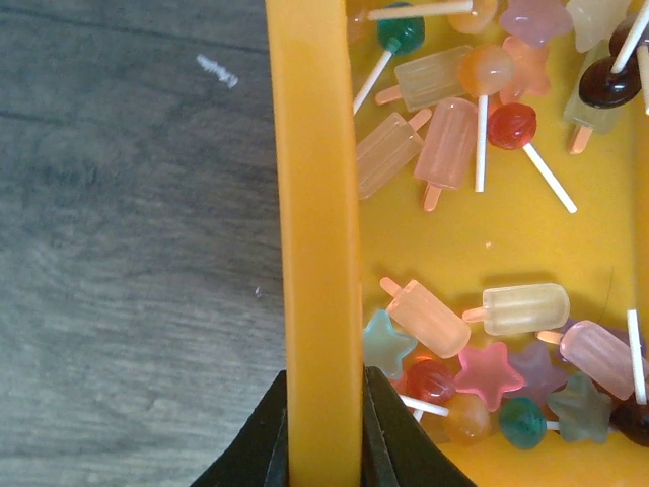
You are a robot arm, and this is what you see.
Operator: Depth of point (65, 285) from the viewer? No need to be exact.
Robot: 131 mm
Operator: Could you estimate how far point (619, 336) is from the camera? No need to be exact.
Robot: 119 mm
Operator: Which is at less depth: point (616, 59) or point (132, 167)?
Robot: point (616, 59)
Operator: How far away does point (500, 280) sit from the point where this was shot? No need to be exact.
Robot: 123 mm
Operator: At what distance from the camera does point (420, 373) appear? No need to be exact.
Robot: 120 mm
